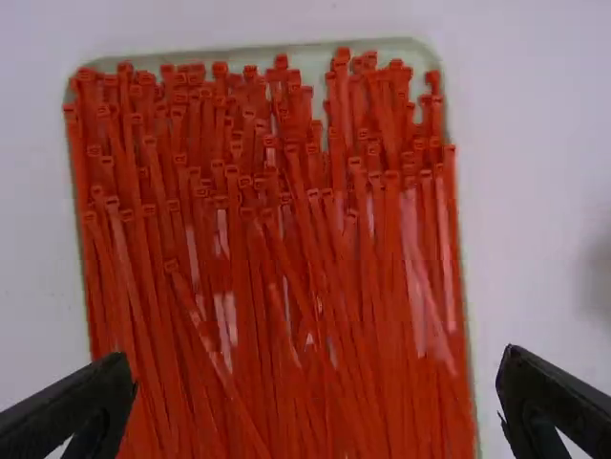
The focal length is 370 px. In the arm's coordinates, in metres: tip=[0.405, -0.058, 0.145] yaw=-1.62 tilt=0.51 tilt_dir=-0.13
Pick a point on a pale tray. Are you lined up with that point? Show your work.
Pale tray: at (401, 49)
Going straight down, the gripper lands at: (304, 296)
Offset right in the image ≈ 0.070 m
Offset up in the image ≈ 0.176 m
Image right, in the arm's axes = (cos(yaw), sin(yaw)) = (cos(-1.62), sin(-1.62)) = (-0.049, -0.999)
Image up, in the arm's axes = (-sin(yaw), cos(yaw)) = (0.999, -0.049)
Move = offset right × image right + offset up × image up = 0.070 × (-0.049, -0.999) + 0.176 × (0.999, -0.049) = (0.172, -0.079) m
Target = tip + move = (0.405, -0.058) + (0.172, -0.079) = (0.577, -0.137) m
Distance to move = √(0.172² + (-0.079)²) = 0.189 m
Lined up (within 0.02 m)? 0.189 ≥ 0.02, so no
